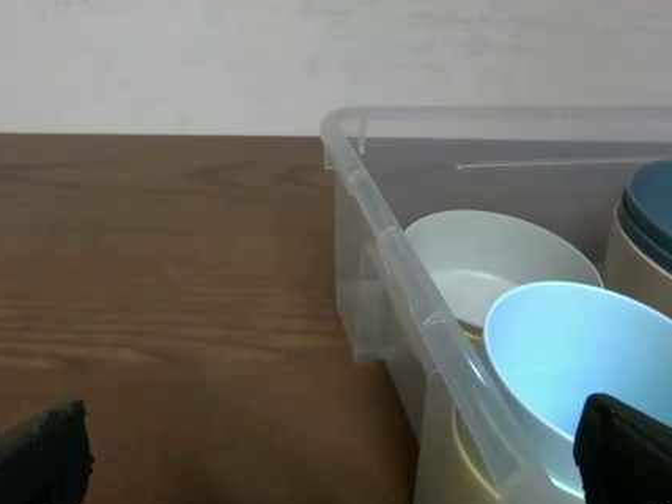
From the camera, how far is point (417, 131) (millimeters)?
324 millimeters
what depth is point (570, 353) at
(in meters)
0.197 meters
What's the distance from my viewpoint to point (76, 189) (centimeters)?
47.4 centimeters
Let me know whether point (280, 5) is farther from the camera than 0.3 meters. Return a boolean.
true
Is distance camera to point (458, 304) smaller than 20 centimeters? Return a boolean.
false
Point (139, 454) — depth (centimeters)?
26.5 centimeters
